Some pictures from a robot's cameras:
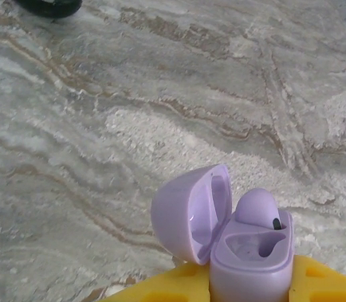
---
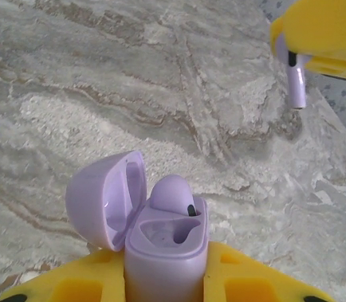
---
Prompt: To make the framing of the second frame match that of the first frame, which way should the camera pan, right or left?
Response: left

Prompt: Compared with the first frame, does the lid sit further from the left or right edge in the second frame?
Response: right

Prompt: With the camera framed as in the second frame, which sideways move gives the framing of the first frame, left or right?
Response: left

